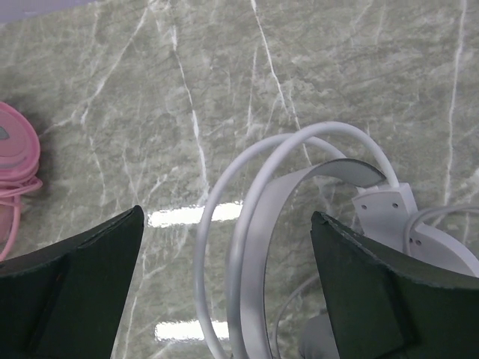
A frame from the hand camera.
Operator: If air were blown at the pink headset at [19, 138] from the photo's middle outward, which way would the pink headset at [19, 138] be pushed, left or right?
Robot: Left.
Operator: If a robot cleared objects in order of distance from the camera, nearest first, would the pink headset at [19, 138] be cleared before the wider grey strap at [258, 340]?
Robot: No.
Operator: If the camera fired its flash, would the pink headset at [19, 138] catch more of that light than the wider grey strap at [258, 340]?
Robot: No.
Operator: Were the wrist camera rolled upside down about its lens axis, would the wider grey strap at [258, 340] show up to the right or left of the pink headset at [19, 138]?
Robot: Left.
